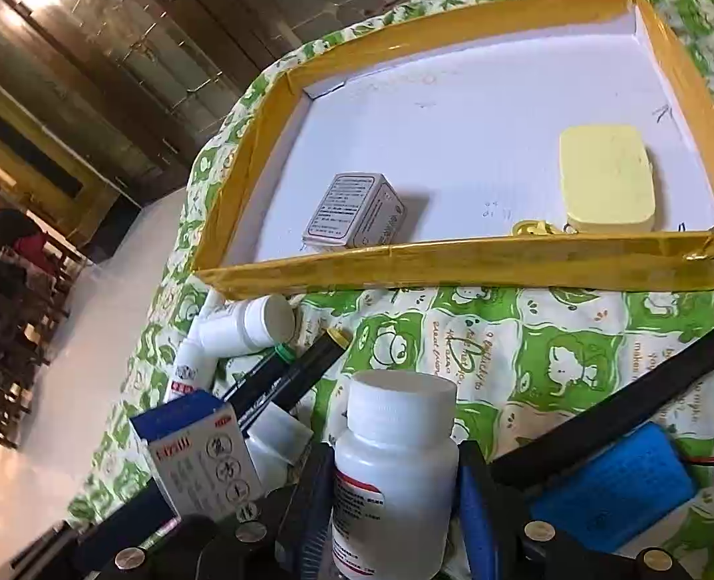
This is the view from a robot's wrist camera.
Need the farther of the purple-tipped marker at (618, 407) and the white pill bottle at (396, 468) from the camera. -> The purple-tipped marker.
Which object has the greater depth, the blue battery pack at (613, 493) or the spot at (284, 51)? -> The spot at (284, 51).
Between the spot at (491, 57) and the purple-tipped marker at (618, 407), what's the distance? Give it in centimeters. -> 27.0 cm.
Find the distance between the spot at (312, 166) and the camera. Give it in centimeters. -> 31.2 cm.
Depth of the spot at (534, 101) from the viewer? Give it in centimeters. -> 22.8 cm.
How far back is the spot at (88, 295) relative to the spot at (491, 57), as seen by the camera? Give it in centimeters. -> 210.9 cm.
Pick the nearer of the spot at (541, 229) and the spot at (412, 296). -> The spot at (541, 229).
